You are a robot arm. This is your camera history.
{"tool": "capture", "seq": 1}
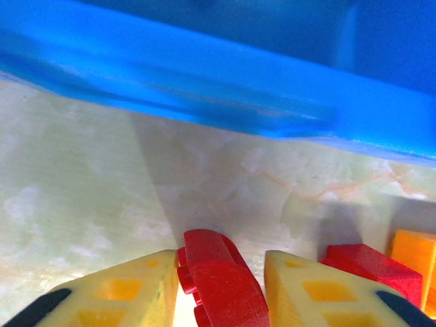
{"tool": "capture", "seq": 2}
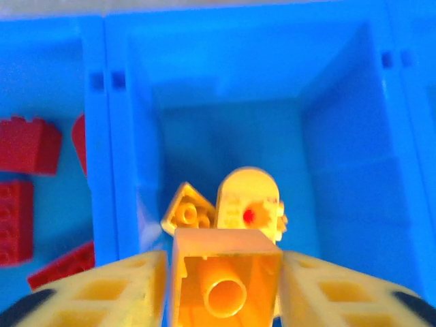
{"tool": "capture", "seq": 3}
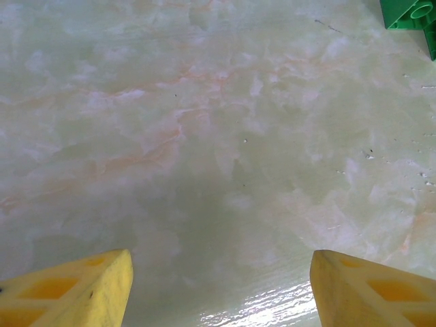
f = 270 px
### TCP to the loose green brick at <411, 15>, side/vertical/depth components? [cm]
right: 13.9, then up: 7.2, then forward: 16.0

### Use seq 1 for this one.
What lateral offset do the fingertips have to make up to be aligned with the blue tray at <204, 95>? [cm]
left: 0.4

